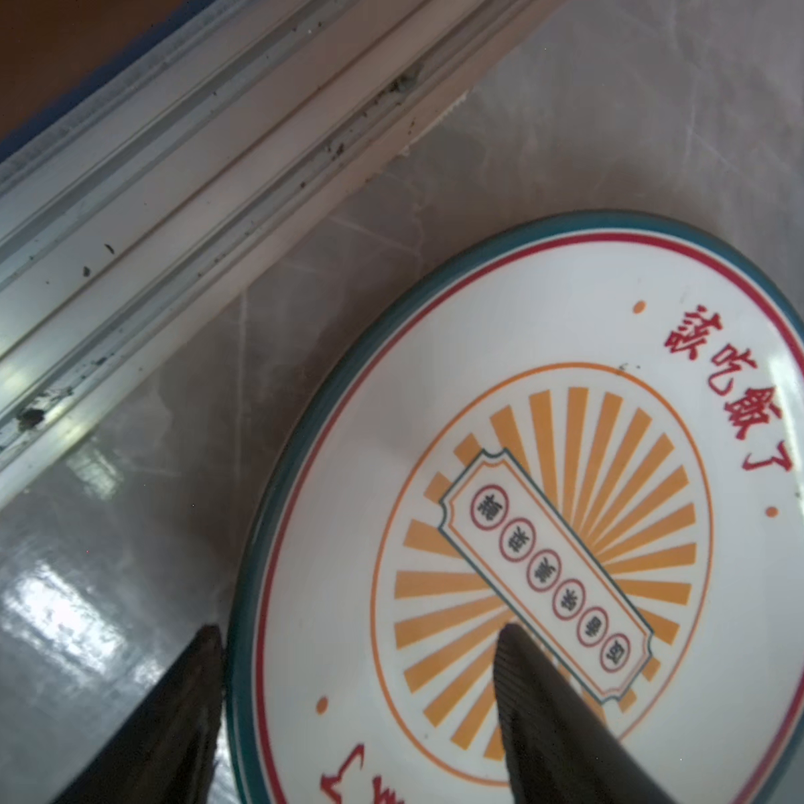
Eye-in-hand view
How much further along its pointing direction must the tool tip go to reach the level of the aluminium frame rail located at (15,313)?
37mm.
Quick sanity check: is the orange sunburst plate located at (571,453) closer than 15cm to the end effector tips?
Yes.
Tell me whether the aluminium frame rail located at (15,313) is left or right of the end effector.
Left.
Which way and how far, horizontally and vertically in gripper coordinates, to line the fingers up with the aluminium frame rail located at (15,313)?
Left: 76mm / up: 58mm.
